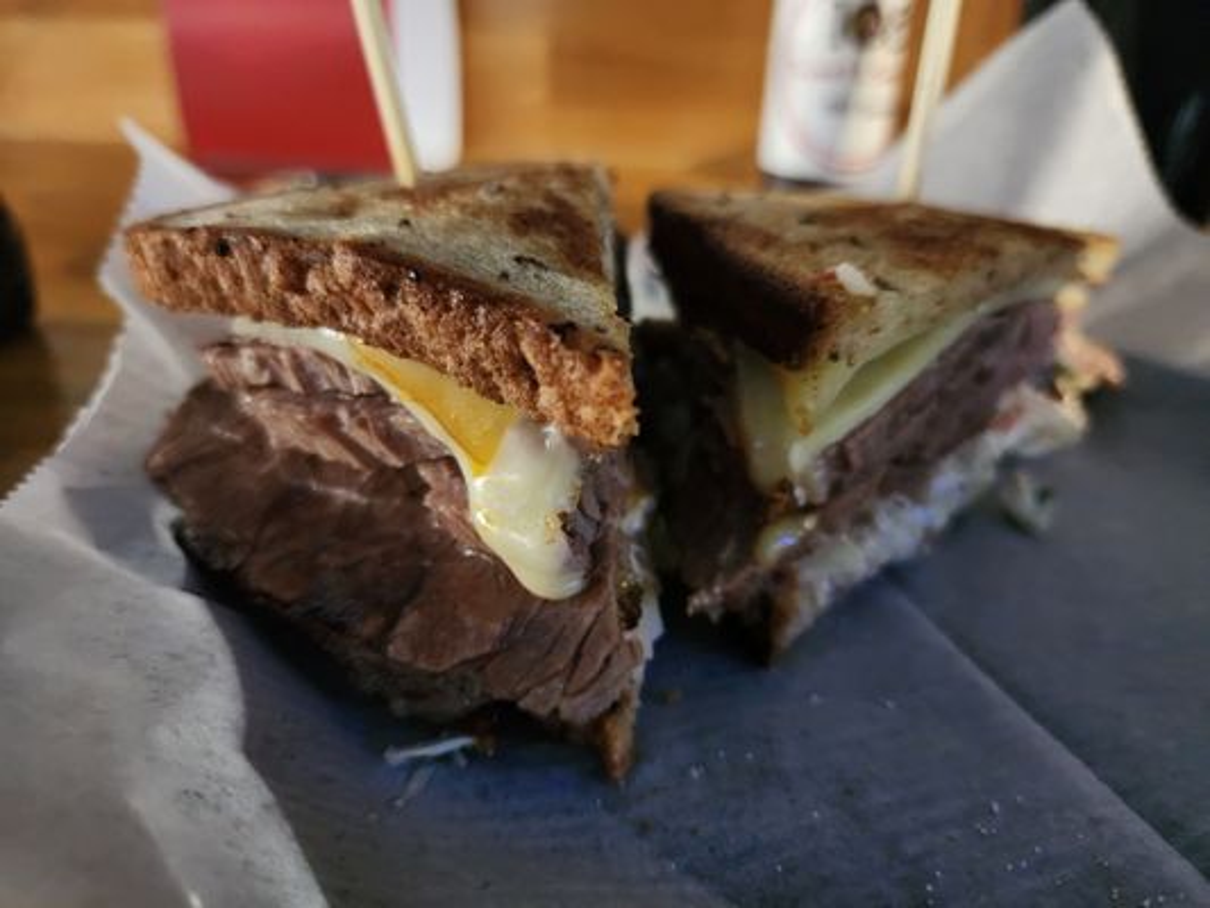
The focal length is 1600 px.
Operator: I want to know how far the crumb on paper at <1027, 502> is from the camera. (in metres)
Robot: about 0.368m
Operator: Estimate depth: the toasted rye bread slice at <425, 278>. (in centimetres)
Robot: about 26.7cm
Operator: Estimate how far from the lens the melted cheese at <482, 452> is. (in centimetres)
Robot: about 27.5cm
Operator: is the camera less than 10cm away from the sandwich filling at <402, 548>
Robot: nope
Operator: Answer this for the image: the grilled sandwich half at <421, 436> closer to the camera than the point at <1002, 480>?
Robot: yep
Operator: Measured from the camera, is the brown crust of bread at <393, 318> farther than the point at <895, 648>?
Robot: nope
